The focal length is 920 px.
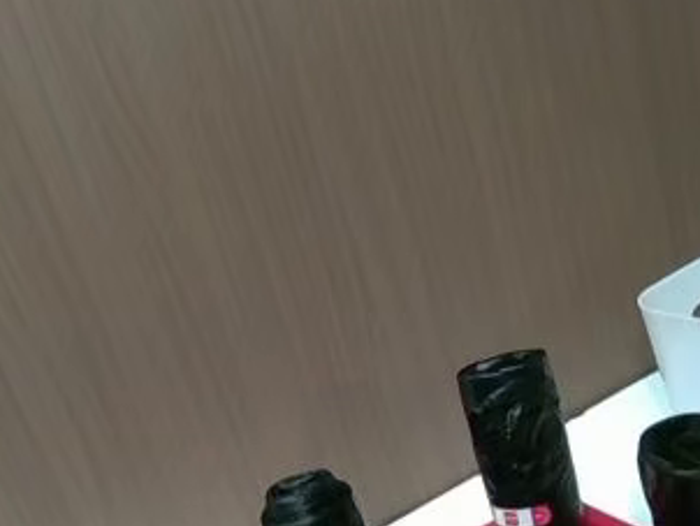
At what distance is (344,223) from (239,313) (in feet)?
0.299

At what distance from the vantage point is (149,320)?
0.547 metres

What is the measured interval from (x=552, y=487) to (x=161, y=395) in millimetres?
247

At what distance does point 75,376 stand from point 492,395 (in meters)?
0.250

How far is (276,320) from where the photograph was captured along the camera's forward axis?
0.586m

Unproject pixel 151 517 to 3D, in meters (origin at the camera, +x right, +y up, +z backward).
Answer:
(-0.124, -0.160, -0.560)

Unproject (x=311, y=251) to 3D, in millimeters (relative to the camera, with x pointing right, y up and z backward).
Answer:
(-25, 7, -592)

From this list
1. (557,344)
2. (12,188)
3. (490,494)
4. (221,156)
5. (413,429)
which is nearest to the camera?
(490,494)

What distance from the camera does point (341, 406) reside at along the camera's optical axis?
615mm

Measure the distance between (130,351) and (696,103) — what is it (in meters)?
0.478

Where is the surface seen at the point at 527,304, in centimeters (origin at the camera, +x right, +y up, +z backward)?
(13.1, -3.2, -67.8)

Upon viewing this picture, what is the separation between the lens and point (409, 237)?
0.625 m

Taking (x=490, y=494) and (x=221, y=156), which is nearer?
(x=490, y=494)

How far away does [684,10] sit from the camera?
712mm

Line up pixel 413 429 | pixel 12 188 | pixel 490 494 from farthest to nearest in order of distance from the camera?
1. pixel 413 429
2. pixel 12 188
3. pixel 490 494

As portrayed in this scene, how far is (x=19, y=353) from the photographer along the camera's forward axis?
514 millimetres

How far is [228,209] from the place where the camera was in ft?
1.847

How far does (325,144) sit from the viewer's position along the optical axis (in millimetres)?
589

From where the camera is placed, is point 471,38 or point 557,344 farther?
point 557,344

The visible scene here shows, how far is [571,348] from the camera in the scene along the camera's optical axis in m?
0.702

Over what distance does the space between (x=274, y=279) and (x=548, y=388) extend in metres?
0.210

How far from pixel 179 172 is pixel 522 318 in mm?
280

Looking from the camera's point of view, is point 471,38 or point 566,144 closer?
point 471,38
